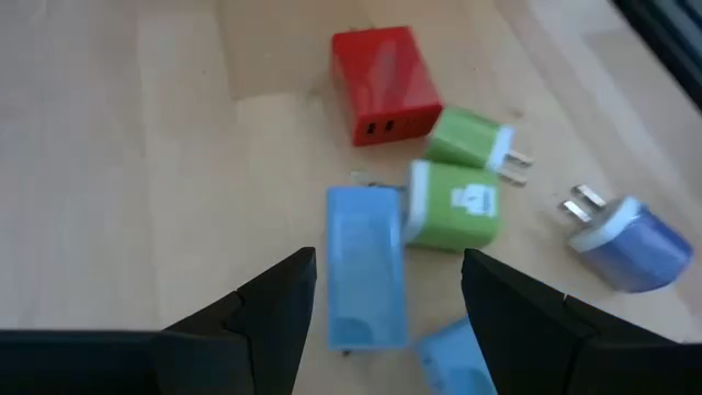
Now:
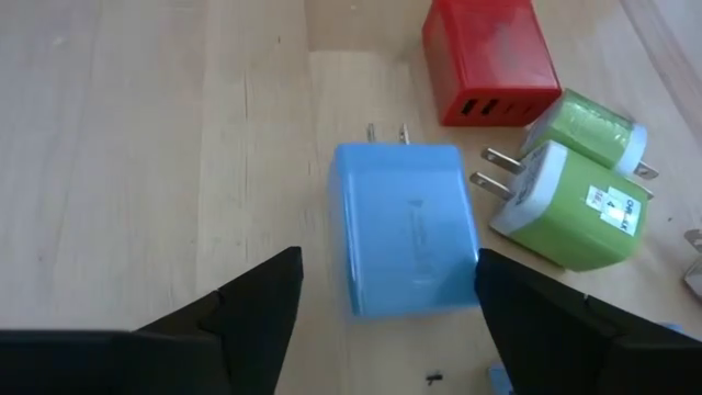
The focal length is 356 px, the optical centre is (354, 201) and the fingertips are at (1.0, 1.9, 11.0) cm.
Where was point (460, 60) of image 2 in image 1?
[355, 93]
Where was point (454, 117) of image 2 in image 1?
[362, 139]
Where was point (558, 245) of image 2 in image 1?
[445, 238]
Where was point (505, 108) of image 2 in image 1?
[402, 125]
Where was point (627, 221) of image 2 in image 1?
[487, 207]
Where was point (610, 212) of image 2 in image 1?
[472, 205]
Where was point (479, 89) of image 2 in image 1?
[373, 115]
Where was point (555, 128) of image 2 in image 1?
[439, 140]
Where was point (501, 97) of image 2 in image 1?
[394, 118]
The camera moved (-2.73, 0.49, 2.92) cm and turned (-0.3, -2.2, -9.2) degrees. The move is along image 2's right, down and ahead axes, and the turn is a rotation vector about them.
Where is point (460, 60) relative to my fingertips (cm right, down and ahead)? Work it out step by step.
Match in image 1: (355, 93)
Lens distortion: small
Corrected for the turn = (355, 93) rotated by (0.3, 2.2, 9.2) degrees = (386, 93)
Disparity in x = 386 - 460 = -74 px
Pixels from centre = 386 - 354 = 32 px
Depth = (focal length * move right - pixels from centre * move ahead) / disparity = (356 * (-2.73) - 32 * 2.92) / (-74) = (-971.88 - 93.44) / (-74) = -1065.32 / (-74) = 14.4 cm
Right of the camera = (x - centre x) * depth / focal length = (460 - 354) * 14.4 / 356 = 4.3 cm
Down from the camera = (y - centre y) * depth / focal length = (60 - 201) * 14.4 / 356 = -5.7 cm
From the fingertips = (right, down, depth) - fingertips = (4.3, -5.7, 14.4) - (1.0, 1.9, 11.0) = (3.3, -7.6, 3.4) cm
Would the fingertips close on that exact spot? no
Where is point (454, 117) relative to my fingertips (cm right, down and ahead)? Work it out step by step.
Match in image 1: (362, 139)
Lens distortion: small
Corrected for the turn = (362, 139) rotated by (0.3, 2.2, 9.2) degrees = (386, 140)
Disparity in x = 386 - 454 = -68 px
Pixels from centre = 386 - 354 = 32 px
Depth = (focal length * move right - pixels from centre * move ahead) / disparity = (356 * (-2.73) - 32 * 2.92) / (-68) = (-971.88 - 93.44) / (-68) = -1065.32 / (-68) = 15.7 cm
Right of the camera = (x - centre x) * depth / focal length = (454 - 354) * 15.7 / 356 = 4.4 cm
Down from the camera = (y - centre y) * depth / focal length = (117 - 201) * 15.7 / 356 = -3.7 cm
From the fingertips = (right, down, depth) - fingertips = (4.4, -3.7, 15.7) - (1.0, 1.9, 11.0) = (3.4, -5.6, 4.7) cm
Would the fingertips close on that exact spot? no
